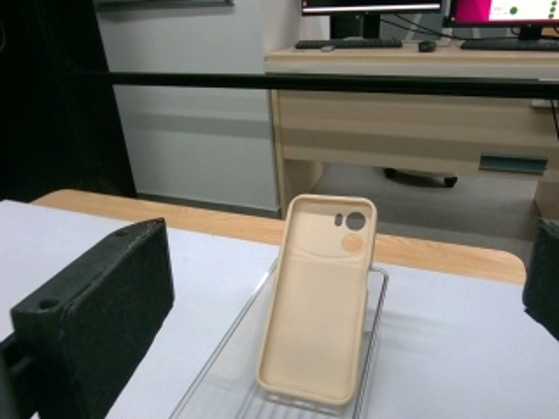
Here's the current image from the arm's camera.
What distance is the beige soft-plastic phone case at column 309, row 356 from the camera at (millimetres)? 299
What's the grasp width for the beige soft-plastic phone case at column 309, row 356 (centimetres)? 7.7
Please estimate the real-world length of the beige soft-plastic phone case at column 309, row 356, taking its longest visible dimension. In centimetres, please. 16.7
